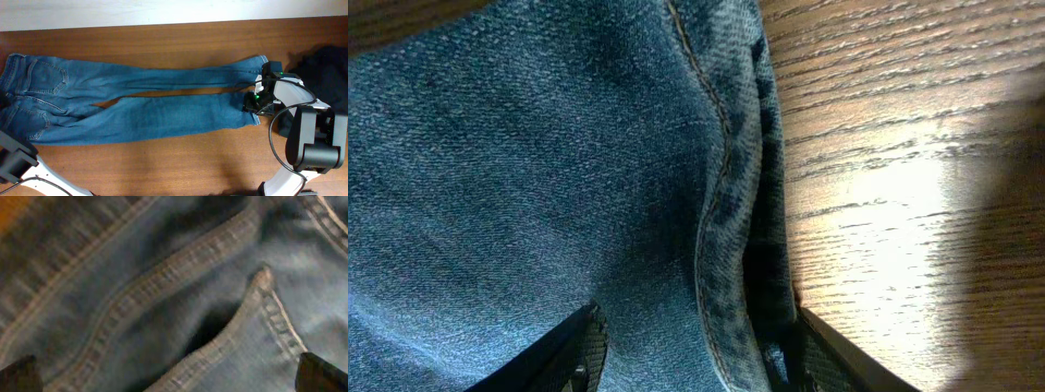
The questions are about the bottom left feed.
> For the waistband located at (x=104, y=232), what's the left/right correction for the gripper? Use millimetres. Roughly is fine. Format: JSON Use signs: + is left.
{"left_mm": 26}
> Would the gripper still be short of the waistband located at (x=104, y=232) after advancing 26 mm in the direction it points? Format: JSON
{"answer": true}
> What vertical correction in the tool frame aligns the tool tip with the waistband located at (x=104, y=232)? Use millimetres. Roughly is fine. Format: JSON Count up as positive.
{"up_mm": 28}
